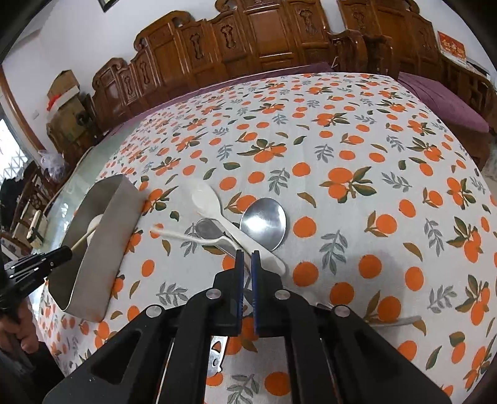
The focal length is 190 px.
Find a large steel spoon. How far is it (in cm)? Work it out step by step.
Position in the image: (264, 222)
Edge pixels: (254, 240), (280, 205)
Size in pixels = sqrt((280 - 254)^2 + (240 - 205)^2) = 44 px
Real size: about 3.9 cm
Distance from the camera = focal length * real size / size in pixels = 190 * 3.9 / 44 = 16.8 cm
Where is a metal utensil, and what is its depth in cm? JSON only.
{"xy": [217, 354], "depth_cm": 11.8}
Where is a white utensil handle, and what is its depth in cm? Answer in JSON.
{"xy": [180, 235], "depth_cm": 20.0}
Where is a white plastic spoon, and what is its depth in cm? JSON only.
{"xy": [211, 201], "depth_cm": 21.5}
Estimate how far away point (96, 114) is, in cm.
133.5
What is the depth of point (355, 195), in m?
0.167
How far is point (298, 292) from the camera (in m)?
0.133
